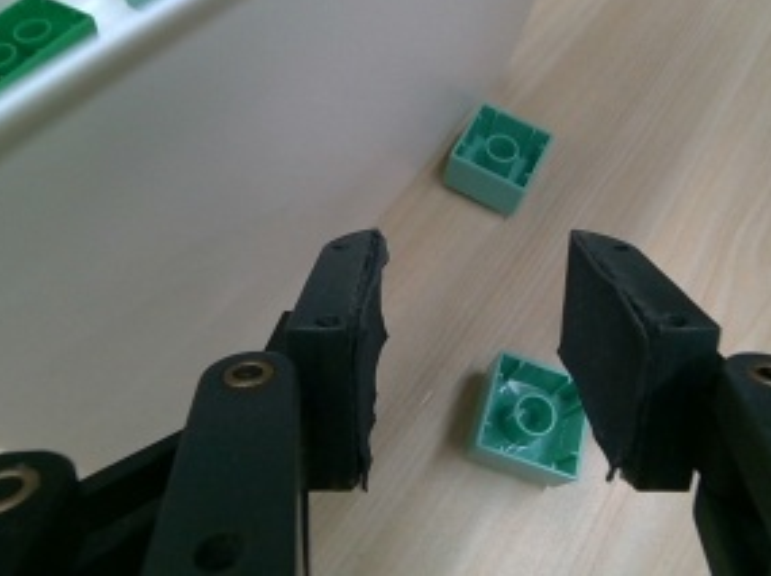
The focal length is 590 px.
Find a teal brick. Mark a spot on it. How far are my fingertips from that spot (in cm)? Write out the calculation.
Where the fingertips would meet: at (474, 290), depth ≈ 11.4 cm
Teal brick: at (501, 144), depth ≈ 23.3 cm
Ahead = object depth − fingertip depth = 23.3 − 11.4 = 11.9 cm
Right of the fingertips ≈ 2.1 cm
Down from the fingertips ≈ -5.0 cm
Distance = √(ahead² + right² + down²) = √(11.9² + 2.1² + (-5.0)²) = 13.1 cm
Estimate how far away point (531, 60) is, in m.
0.282
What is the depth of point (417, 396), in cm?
19.9
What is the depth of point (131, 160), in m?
0.083
